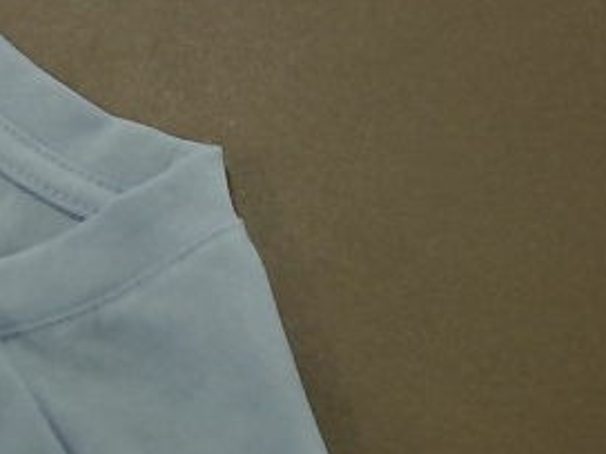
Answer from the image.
<question>How far apart are the spot at pixel (108, 334) and the spot at pixel (562, 216) in real space, point to point, in m?</question>
<answer>0.092</answer>
<question>How far apart are the spot at pixel (375, 328) and the spot at pixel (34, 87) in real space, point to point, in m?</question>
<answer>0.097</answer>
<question>How far apart are the spot at pixel (239, 408) and the spot at pixel (379, 7) in real space, point to point, in m?</question>
<answer>0.099</answer>
<question>Does the spot at pixel (239, 408) or the spot at pixel (379, 7) sit farther from the camera?</question>
<answer>spot at pixel (379, 7)</answer>
<question>Which is the more distant of the spot at pixel (375, 328) and the spot at pixel (34, 87)?</question>
<answer>spot at pixel (34, 87)</answer>
<question>What's the distance from my viewpoint to the spot at pixel (433, 156), in m?</question>
<answer>0.214</answer>
<question>Please report the distance between the lens and the spot at pixel (562, 216). Answer in m.</question>
<answer>0.204</answer>
